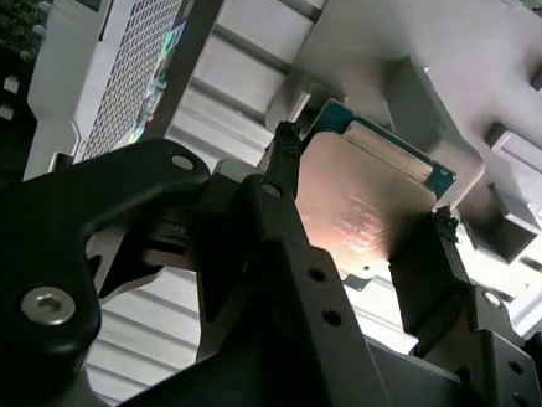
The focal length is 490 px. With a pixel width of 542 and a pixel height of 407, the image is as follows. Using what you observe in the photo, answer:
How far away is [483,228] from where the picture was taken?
1.218ft

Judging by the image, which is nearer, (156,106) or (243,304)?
(243,304)

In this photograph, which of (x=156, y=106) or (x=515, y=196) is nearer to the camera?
(x=156, y=106)

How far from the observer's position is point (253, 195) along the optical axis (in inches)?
4.11

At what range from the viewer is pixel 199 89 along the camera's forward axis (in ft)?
1.154

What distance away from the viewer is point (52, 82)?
0.578 ft

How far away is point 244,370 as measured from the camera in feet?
0.231

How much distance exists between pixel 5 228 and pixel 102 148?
0.187 metres

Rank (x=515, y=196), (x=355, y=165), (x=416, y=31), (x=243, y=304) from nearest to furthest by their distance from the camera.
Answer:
(x=243, y=304)
(x=355, y=165)
(x=416, y=31)
(x=515, y=196)

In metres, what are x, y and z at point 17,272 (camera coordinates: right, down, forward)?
(-0.034, 0.009, 0.069)

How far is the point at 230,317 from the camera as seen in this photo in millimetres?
95

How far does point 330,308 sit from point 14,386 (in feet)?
0.146

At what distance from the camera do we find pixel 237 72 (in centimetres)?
34.3

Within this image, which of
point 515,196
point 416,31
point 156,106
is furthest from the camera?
point 515,196

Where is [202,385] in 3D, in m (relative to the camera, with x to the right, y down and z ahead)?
(-0.009, 0.024, 0.066)

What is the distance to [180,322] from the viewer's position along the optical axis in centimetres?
46.5

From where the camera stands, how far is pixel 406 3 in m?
0.303

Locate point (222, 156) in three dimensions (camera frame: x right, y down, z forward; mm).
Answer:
(-35, -34, 375)

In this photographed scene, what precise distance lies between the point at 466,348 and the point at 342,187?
2.38 inches

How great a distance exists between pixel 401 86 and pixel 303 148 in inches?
7.57

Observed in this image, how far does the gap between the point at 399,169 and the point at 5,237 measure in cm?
10.1

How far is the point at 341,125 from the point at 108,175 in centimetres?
6.6

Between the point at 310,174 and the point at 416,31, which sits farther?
the point at 416,31
